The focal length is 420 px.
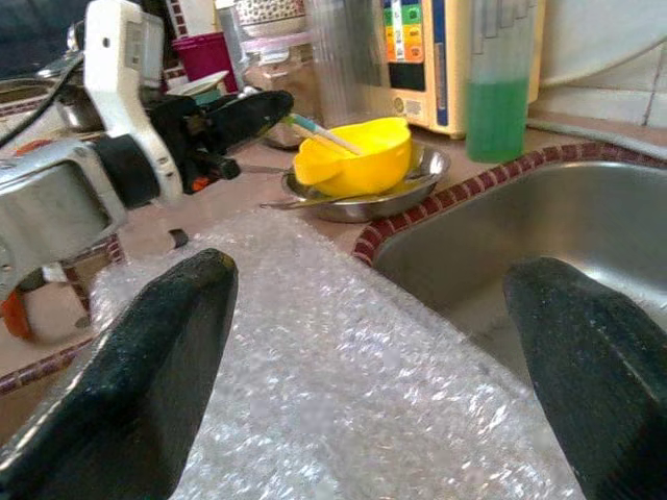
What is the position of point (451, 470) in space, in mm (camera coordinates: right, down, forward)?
(43, 83, 151)

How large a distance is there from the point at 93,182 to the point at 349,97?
0.38 metres

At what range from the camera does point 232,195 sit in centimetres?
50.1

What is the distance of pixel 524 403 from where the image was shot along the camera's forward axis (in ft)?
0.54

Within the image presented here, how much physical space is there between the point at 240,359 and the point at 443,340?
0.355 ft

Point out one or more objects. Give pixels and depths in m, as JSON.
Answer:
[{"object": "shallow metal dish", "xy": [360, 211], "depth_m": 0.367}]

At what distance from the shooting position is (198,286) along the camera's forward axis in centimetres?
7.9

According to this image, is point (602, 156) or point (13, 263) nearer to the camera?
point (13, 263)

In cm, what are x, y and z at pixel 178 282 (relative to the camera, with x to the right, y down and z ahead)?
(-2.9, 0.7, 7.8)

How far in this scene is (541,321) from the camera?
0.275ft

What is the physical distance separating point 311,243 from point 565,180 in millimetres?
304

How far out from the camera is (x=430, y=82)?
1.567ft

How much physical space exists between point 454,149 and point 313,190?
0.19m

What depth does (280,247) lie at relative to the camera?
0.33 meters

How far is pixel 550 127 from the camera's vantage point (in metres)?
0.49

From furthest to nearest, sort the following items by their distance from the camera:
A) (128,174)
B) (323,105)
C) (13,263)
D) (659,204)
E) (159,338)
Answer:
(323,105), (659,204), (128,174), (13,263), (159,338)

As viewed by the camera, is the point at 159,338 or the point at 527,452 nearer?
the point at 159,338

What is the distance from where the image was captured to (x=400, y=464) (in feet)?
0.52
